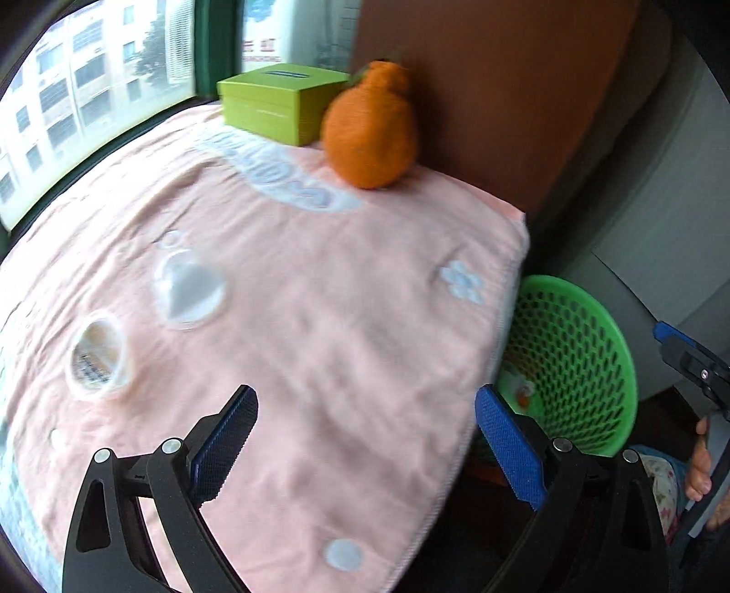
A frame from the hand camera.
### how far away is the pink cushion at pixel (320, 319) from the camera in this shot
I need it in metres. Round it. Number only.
0.20

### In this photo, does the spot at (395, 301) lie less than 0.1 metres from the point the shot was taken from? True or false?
False

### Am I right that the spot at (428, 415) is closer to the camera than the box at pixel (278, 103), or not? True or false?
True

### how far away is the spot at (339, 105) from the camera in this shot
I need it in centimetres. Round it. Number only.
23

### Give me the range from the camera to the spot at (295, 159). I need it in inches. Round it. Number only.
12

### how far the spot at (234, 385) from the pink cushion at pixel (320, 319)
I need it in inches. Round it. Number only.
3

